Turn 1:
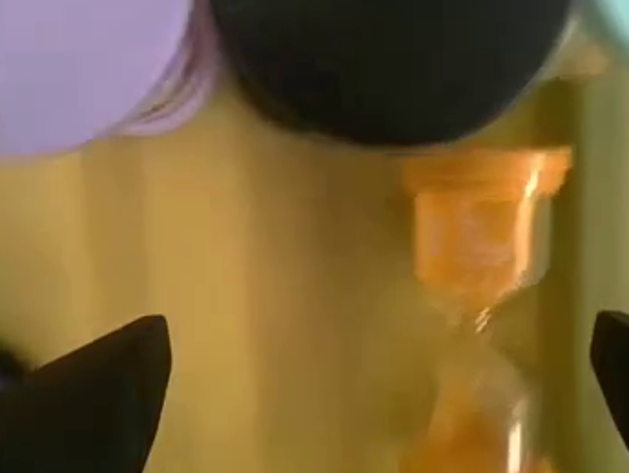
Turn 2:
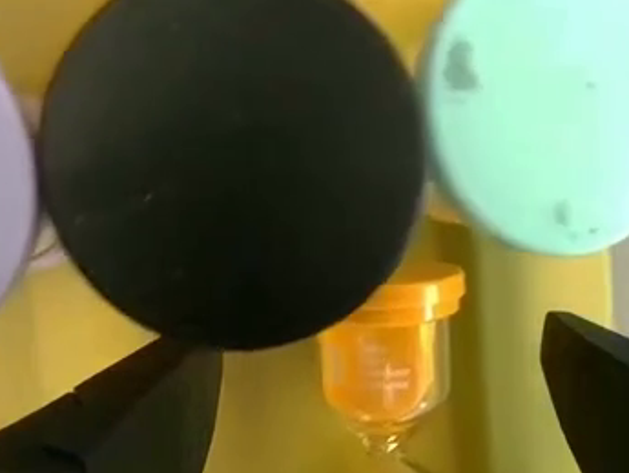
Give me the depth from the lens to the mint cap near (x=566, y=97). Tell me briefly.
The camera is 7.8 centimetres from the mint cap near (x=566, y=97).

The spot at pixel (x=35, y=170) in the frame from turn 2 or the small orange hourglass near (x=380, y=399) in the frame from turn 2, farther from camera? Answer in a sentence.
I'd go with the small orange hourglass near (x=380, y=399) in the frame from turn 2.

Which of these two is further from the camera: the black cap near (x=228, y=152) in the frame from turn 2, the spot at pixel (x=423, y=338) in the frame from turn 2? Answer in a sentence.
The farther one is the spot at pixel (x=423, y=338) in the frame from turn 2.

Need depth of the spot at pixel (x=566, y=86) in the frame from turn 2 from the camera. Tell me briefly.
7.8 centimetres from the camera.

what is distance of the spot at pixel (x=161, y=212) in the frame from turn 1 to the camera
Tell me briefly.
Roughly 16.8 centimetres from the viewpoint.

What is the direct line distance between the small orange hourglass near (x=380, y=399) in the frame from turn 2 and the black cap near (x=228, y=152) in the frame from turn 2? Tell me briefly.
They're about 9.9 centimetres apart.

